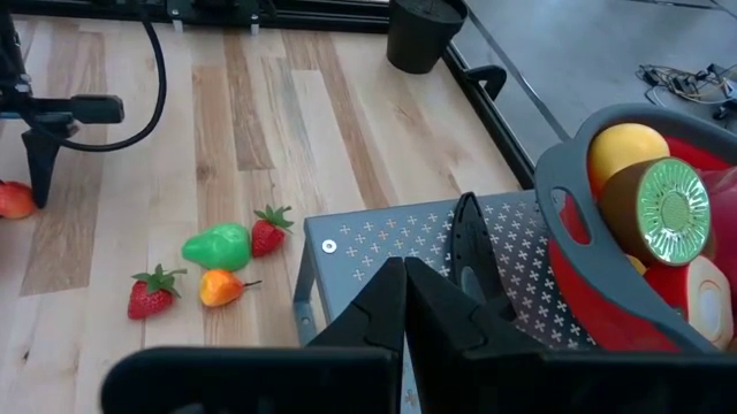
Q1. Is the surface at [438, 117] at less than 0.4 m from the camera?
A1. Nope.

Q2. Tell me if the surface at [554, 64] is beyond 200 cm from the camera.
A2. Yep.

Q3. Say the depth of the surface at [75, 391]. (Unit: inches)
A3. 10.6 in.

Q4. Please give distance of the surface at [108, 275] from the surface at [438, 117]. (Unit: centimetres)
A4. 44.4 cm.

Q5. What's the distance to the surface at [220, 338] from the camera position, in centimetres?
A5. 31.3 cm.

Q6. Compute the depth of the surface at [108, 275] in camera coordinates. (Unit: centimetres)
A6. 32.2 cm.

